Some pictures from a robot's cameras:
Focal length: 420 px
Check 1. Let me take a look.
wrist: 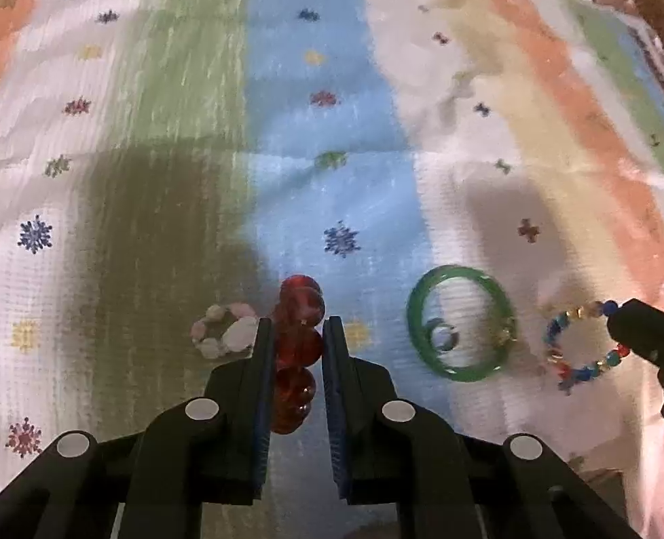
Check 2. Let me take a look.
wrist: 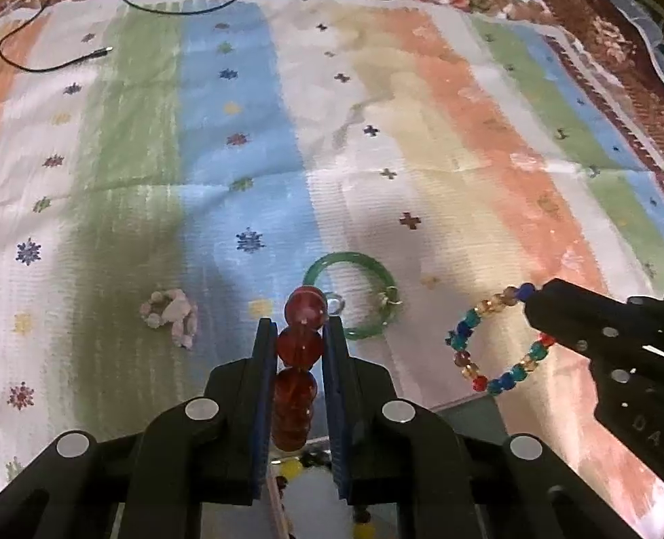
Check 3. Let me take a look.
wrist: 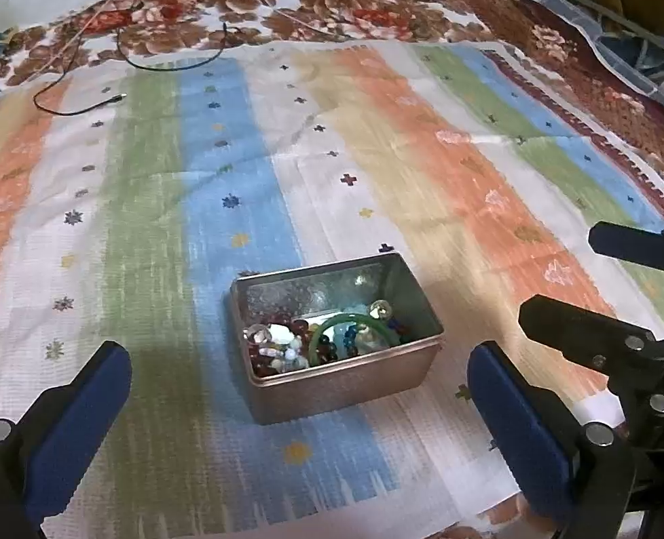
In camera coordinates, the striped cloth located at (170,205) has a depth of 45 centimeters.
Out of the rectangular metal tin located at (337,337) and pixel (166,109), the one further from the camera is pixel (166,109).
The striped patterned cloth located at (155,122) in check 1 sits 26 centimeters from the camera.
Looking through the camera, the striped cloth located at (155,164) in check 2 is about 35 centimeters away.
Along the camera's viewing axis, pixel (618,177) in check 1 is 35 centimeters out.
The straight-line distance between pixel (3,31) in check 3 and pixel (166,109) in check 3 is 73 centimeters.
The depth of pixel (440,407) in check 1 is 23 centimeters.
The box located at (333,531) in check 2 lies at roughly 23 centimeters from the camera.
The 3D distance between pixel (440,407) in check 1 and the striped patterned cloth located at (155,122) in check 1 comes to 26 centimeters.
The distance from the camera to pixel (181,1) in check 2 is 51 centimeters.
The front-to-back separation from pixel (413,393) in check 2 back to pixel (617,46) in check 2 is 49 centimeters.
